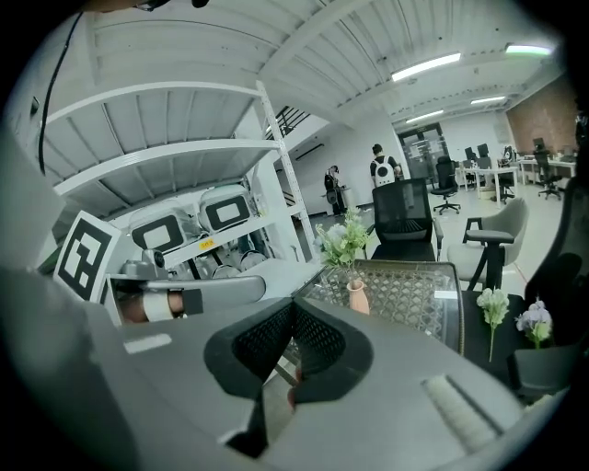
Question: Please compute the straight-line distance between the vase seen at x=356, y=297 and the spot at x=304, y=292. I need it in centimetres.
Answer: 30.8

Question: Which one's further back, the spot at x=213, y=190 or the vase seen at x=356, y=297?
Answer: spot at x=213, y=190

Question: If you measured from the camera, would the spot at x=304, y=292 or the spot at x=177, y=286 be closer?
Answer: spot at x=177, y=286

